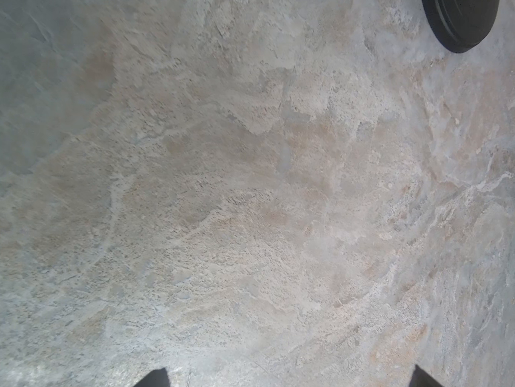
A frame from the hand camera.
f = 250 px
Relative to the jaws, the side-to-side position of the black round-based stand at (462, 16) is 159 millimeters to the right.
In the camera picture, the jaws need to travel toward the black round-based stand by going up.
